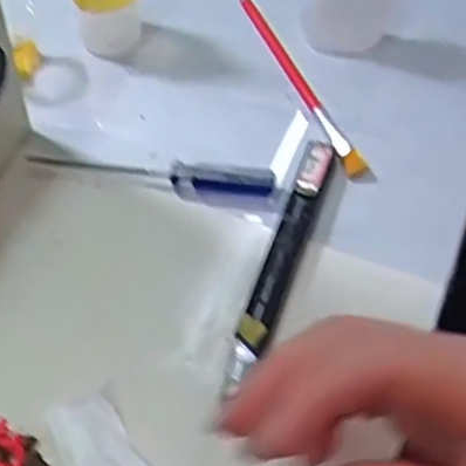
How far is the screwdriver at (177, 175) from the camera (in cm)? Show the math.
Edges: (29, 161), (275, 183)
Real span parallel to the image plane ≈ 12.4 cm
Apparent span = √((275 − 29)² + (183 − 161)²) = 247 px
Focal length ≈ 750 px
Depth = focal length × real span / apparent span = 750 × 12.4 / 247 = 37.7 cm
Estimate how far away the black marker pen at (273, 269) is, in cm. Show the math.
Edges: (326, 143), (227, 397)
Real span parallel to the image plane ≈ 12.3 cm
Apparent span = √((326 − 227)² + (397 − 143)²) = 273 px
Depth = focal length × real span / apparent span = 750 × 12.3 / 273 = 33.8 cm
